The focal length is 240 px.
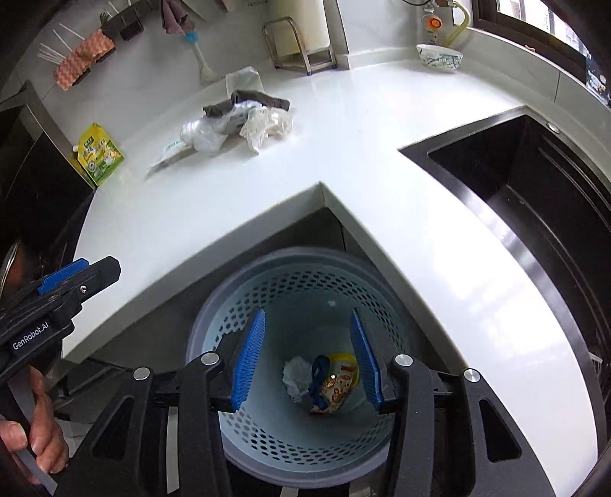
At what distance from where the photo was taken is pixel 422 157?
21.0cm

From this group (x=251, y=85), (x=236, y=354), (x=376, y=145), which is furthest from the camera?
(x=251, y=85)

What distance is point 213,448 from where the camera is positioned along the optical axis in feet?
0.136

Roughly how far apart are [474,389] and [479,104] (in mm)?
444

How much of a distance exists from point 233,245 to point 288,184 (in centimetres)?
8.4

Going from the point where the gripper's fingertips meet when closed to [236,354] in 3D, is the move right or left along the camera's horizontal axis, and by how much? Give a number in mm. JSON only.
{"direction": "left", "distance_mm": 28}

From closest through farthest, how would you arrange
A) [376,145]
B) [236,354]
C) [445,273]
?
[236,354] < [445,273] < [376,145]

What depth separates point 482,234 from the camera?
15.4 centimetres

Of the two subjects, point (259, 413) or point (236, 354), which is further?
point (259, 413)

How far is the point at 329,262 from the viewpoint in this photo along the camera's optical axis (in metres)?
0.256

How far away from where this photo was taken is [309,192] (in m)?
0.225

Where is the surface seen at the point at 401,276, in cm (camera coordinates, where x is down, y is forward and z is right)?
(1.1, 15.8, 6.8)

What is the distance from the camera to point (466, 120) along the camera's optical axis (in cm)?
23.5

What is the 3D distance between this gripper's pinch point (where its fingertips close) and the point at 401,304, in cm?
11.4

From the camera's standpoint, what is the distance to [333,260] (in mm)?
251

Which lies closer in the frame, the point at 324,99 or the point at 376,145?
the point at 376,145

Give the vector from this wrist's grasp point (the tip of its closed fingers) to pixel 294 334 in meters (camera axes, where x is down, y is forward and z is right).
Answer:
(0.109, 0.318, -0.026)

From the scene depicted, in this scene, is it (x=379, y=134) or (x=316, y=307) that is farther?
(x=316, y=307)

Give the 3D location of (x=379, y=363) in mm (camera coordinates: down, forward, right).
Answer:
(36, 75, 26)

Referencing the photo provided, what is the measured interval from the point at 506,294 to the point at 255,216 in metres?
0.228

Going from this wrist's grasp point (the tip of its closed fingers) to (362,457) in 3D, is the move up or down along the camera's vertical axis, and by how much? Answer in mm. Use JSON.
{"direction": "down", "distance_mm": 147}

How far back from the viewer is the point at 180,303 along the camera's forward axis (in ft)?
0.877

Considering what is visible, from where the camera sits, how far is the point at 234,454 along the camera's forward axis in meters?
0.174

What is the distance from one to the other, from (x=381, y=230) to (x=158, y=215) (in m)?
0.280

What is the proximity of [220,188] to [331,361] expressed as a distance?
356 mm

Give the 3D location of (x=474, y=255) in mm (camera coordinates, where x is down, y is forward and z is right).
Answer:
(-4, 148, 129)

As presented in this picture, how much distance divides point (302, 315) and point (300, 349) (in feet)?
0.311
